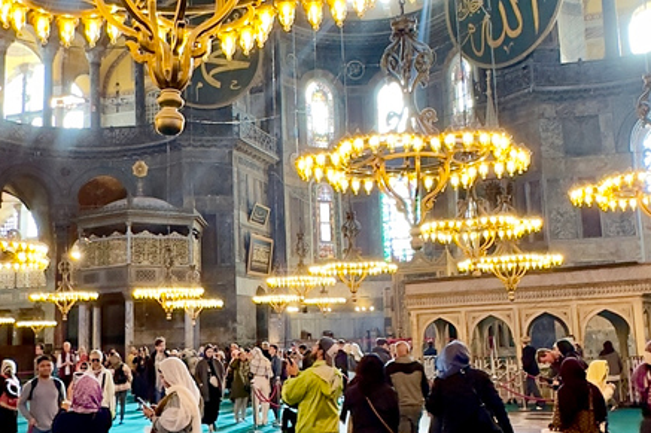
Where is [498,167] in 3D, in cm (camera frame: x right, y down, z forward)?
(187, -54, 921)

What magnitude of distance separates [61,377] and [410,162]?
4.66 metres

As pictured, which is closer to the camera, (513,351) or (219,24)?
(219,24)

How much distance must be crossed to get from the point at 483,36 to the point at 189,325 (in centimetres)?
1113

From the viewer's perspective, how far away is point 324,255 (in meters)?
22.7

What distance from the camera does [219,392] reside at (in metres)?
10.9

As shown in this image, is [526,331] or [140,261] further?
[140,261]

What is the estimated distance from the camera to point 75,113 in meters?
23.3

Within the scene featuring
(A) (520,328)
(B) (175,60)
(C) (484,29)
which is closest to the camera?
(B) (175,60)

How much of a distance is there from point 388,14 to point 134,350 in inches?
476

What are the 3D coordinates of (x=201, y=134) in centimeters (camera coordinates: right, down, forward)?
(-295, -196, 1969)

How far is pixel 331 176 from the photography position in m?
9.59

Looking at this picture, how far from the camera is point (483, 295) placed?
13.9 metres

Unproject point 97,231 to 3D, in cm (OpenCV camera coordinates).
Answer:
(-518, 34, 1869)

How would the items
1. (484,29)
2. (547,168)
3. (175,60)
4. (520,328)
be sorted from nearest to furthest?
(175,60)
(484,29)
(520,328)
(547,168)

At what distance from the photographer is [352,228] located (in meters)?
12.9

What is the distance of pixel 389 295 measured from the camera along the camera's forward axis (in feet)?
75.6

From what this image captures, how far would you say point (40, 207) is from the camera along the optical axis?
20.3 meters

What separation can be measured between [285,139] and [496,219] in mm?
11643

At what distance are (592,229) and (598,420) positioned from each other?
1282 cm

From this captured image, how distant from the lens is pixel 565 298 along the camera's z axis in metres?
13.3

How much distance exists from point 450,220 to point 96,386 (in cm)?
795

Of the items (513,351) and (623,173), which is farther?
(513,351)
